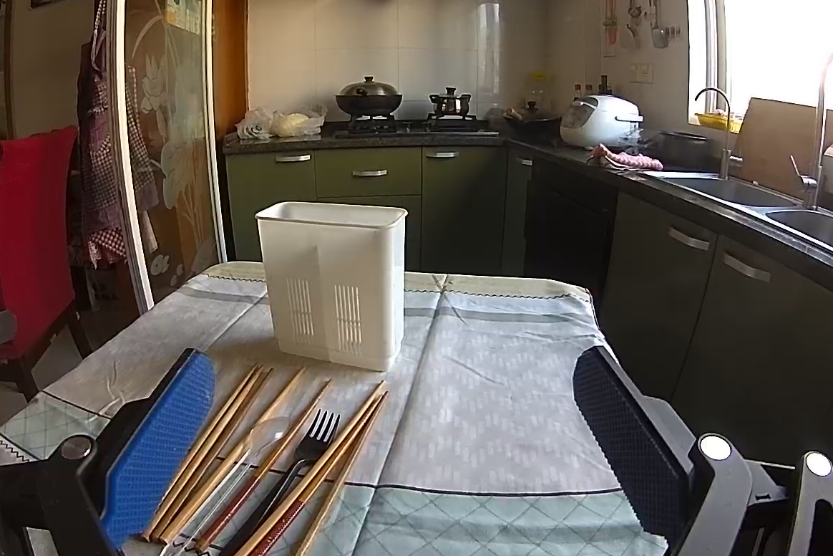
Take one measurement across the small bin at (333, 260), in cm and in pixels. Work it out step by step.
Physical size ≈ 16.4 cm
Edges: (326, 359), (332, 203)
Size in pixels = sqrt((332 - 326)^2 + (359 - 203)^2) = 156 px
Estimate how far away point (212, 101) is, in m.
1.80
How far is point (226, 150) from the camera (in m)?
1.82
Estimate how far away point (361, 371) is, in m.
0.44
